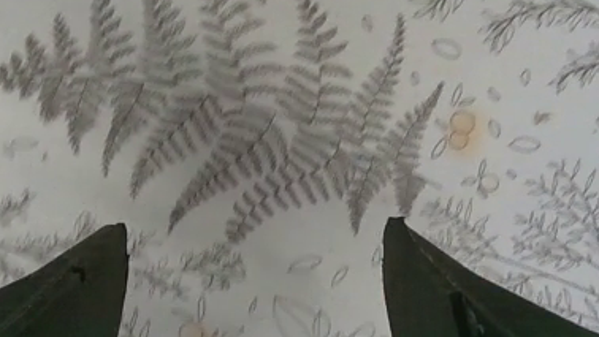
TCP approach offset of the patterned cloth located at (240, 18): 3.8 inches
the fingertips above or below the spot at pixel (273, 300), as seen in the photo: above
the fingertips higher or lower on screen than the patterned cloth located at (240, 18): lower
